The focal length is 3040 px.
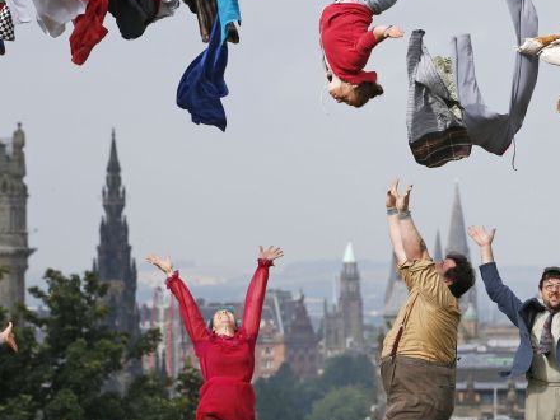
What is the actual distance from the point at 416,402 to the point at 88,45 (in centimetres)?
381

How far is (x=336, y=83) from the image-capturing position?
22829 mm

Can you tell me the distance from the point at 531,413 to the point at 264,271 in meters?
2.46

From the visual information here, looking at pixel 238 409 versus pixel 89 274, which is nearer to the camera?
pixel 238 409

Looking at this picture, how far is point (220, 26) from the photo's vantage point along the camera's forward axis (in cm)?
2336

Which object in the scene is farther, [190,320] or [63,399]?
[63,399]

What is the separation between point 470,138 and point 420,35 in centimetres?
99

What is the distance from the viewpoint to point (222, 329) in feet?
80.8

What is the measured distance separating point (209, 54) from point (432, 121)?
1799 millimetres

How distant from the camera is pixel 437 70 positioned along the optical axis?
76.7 feet

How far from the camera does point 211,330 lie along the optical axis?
24751 millimetres

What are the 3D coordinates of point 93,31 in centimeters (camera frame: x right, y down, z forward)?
(-146, -140, 2386)

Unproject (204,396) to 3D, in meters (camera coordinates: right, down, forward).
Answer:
(-0.61, 1.50, 24.48)

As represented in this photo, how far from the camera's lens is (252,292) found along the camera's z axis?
24.4m

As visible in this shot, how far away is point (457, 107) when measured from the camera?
23.4 m

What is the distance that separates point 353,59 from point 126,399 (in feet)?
122

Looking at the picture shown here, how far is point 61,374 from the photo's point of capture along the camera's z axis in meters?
57.8

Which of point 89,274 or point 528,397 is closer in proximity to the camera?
point 528,397

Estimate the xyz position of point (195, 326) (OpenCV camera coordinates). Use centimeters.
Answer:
(-68, 94, 2457)

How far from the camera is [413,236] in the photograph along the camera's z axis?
23894 mm

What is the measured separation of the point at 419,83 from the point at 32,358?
35.5m
